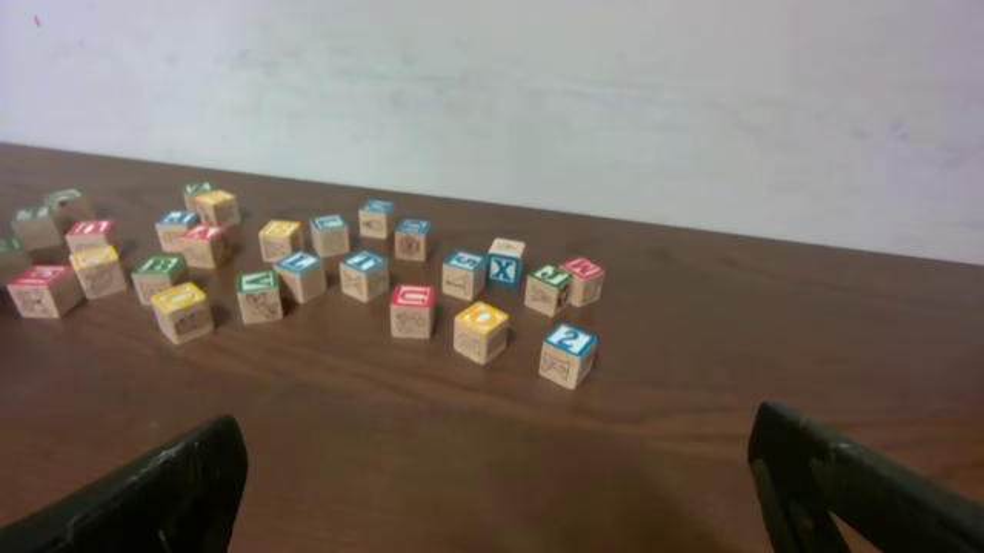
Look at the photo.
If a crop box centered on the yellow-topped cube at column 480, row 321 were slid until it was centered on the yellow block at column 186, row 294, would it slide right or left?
left

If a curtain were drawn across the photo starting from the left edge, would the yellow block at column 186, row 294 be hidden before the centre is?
yes

